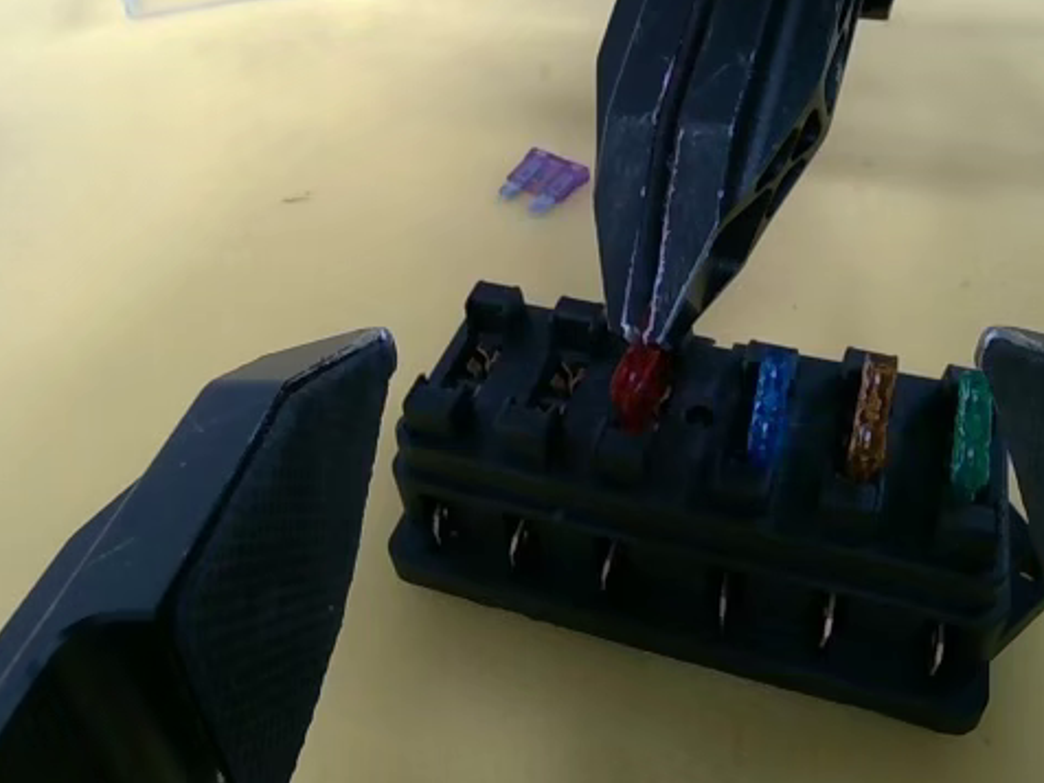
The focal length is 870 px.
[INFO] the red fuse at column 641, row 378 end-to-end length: 1.3 centimetres.
